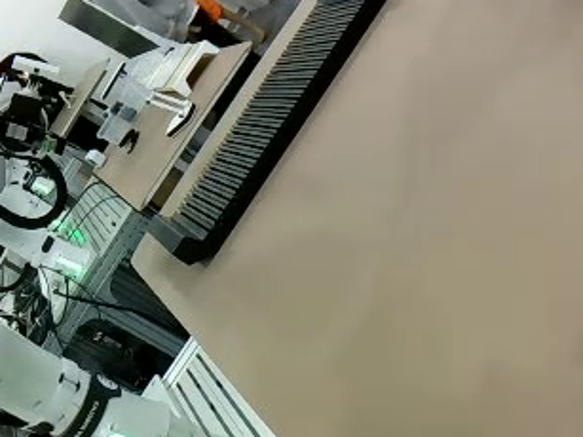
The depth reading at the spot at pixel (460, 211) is 21.2 inches.
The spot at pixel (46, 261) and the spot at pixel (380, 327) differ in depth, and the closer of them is the spot at pixel (380, 327).
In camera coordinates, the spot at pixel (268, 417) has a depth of 22.8 inches.
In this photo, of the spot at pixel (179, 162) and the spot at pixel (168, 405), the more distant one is the spot at pixel (179, 162).
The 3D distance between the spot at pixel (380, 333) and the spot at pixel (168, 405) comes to 23.8 inches.
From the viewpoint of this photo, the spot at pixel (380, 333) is 20.9 inches away.
